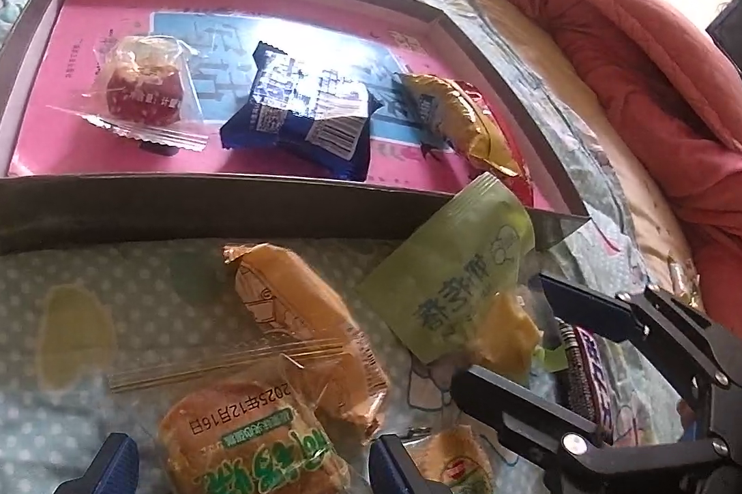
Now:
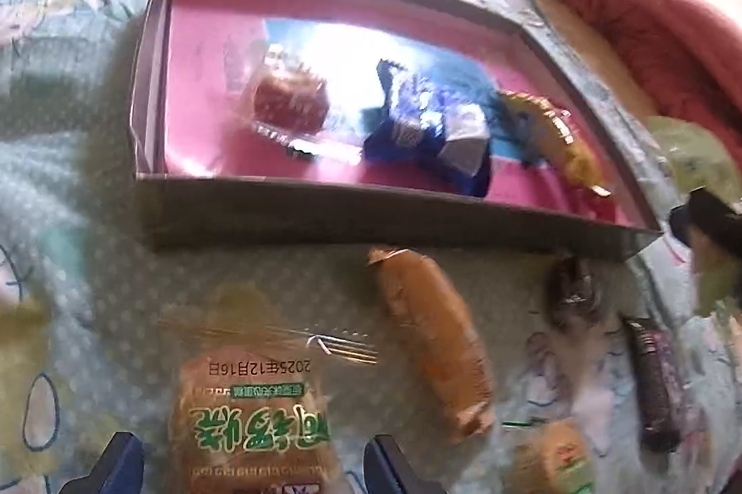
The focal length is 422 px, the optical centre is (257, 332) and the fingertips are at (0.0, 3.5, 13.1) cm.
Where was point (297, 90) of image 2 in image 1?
[142, 79]
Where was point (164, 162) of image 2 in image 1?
[10, 164]
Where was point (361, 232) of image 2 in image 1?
[209, 225]
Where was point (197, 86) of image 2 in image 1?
[64, 84]
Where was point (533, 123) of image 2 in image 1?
[437, 105]
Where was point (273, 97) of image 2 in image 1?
[119, 89]
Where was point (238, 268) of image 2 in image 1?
[71, 268]
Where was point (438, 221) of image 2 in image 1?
[293, 208]
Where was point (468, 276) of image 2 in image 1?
[345, 270]
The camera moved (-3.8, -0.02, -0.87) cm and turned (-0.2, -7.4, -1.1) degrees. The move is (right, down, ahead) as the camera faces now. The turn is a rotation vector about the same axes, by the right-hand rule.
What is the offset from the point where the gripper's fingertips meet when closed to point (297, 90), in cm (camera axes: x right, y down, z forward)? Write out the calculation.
Match in image 1: (142, 79)
Lens distortion: too large to triangulate
Depth: about 14.3 cm
Right of the camera: about 1.5 cm
Down from the camera: about -9.3 cm
Offset = (right, down, depth) - fingertips = (1.5, -9.3, 14.3) - (0.0, 3.5, 13.1) = (1.5, -12.8, 1.2) cm
Is that point where the fingertips would close? no
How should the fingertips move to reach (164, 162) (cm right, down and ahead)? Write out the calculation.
Match in image 1: (10, 164)
Lens distortion: too large to triangulate
Depth: about 14.7 cm
Right of the camera: about -3.5 cm
Down from the camera: about -6.4 cm
Offset = (right, down, depth) - fingertips = (-3.5, -6.4, 14.7) - (0.0, 3.5, 13.1) = (-3.5, -9.9, 1.6) cm
Is that point where the fingertips would close? no
